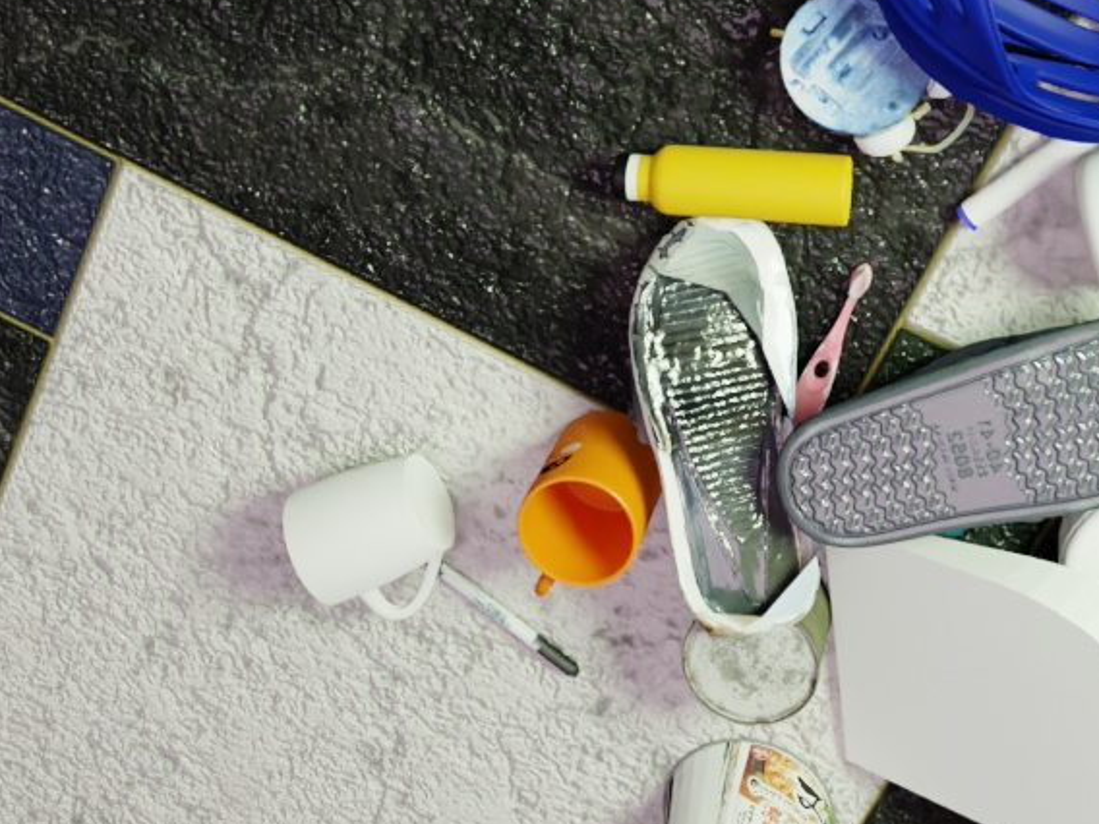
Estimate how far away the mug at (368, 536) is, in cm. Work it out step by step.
Edge pixels: (282, 534), (456, 534)
Actual size across the view ≈ 11.7 cm
Size in pixels = 456 − 282 = 174 px
Focal length ≈ 1780 px
Distance from the camera = focal length × actual size ÷ size in pixels = 1780 × 11.7 ÷ 174 = 119.7 cm
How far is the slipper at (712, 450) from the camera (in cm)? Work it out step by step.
Edge pixels: (704, 216), (736, 633)
Actual size across the view ≈ 26.3 cm
Size in pixels = √((736 − 704)² + (633 − 216)²) = 418 px
Distance from the camera = focal length × actual size ÷ size in pixels = 1780 × 26.3 ÷ 418 = 112.0 cm
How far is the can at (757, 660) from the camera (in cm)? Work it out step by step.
Edge pixels: (680, 653), (825, 652)
Actual size across the view ≈ 9.5 cm
Size in pixels = √((825 − 680)² + (653 − 652)²) = 145 px
Distance from the camera = focal length × actual size ÷ size in pixels = 1780 × 9.5 ÷ 145 = 116.6 cm
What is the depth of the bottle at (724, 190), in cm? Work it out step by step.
Edge pixels: (623, 177), (852, 191)
Actual size across the view ≈ 14.1 cm
Size in pixels = √((852 − 623)² + (191 − 177)²) = 229 px
Distance from the camera = focal length × actual size ÷ size in pixels = 1780 × 14.1 ÷ 229 = 109.6 cm
